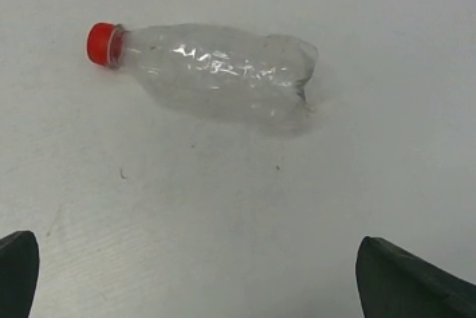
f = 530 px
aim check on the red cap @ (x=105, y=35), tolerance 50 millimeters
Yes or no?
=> No
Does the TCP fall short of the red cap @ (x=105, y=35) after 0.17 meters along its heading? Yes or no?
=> Yes
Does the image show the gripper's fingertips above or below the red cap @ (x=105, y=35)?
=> Below
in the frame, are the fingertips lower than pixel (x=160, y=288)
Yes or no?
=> No
